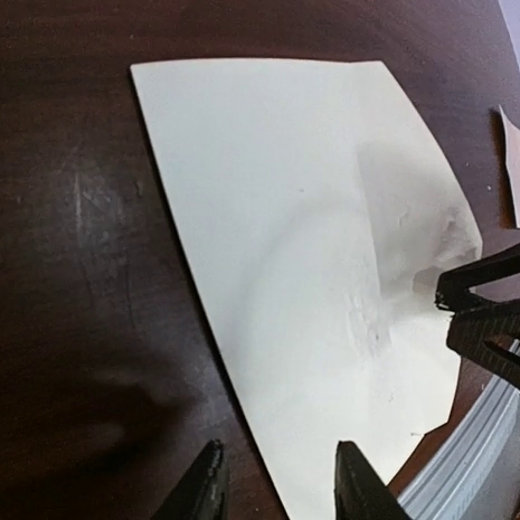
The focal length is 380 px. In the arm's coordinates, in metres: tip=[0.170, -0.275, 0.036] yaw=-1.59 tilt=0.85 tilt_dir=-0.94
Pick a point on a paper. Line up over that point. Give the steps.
Paper: at (321, 213)
Spot straight below the gripper: (219, 425)
Error right in the image ~ 0.046 m
Error up in the image ~ 0.075 m
Image right, in the arm's axes = (cos(yaw), sin(yaw)) = (cos(-1.59), sin(-1.59)) = (-0.019, -1.000)
Image up, in the arm's axes = (-sin(yaw), cos(yaw)) = (1.000, -0.019)
Move = error right * image right + error up * image up = 0.046 * (-0.019, -1.000) + 0.075 * (1.000, -0.019) = (0.074, -0.047) m
Goal = tip + move = (0.170, -0.275) + (0.074, -0.047) = (0.244, -0.322) m
Distance to move = sqrt(0.074**2 + (-0.047)**2) = 0.088 m
Lined up already (within 0.02 m)? 0.088 >= 0.02, so no
